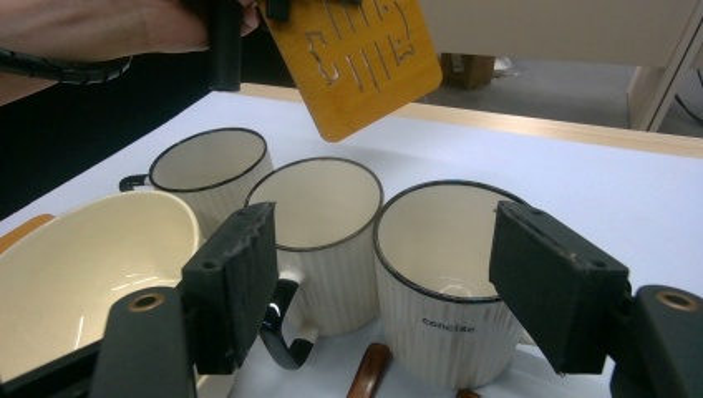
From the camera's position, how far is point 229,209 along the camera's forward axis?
25.6cm

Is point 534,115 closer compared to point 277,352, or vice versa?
point 277,352

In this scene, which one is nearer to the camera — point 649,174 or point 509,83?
point 649,174

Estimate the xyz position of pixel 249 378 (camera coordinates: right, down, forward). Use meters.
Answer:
(-0.067, 0.118, 0.235)

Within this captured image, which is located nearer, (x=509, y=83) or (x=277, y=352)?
(x=277, y=352)

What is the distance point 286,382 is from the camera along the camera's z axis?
23.1 cm

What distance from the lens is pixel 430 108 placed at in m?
0.55

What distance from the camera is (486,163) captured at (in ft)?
1.27

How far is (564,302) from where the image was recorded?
7.0 cm

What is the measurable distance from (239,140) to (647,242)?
344 mm

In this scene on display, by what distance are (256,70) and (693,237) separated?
1.38 m

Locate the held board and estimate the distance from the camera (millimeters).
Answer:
[357,57], 317 millimeters

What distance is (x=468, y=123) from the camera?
1.636 feet

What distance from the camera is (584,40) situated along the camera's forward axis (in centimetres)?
137.1

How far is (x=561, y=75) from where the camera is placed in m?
2.08

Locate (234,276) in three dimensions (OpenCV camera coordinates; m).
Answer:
(-0.023, 0.015, 0.070)

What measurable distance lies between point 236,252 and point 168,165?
0.25 meters

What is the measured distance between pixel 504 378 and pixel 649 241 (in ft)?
0.58
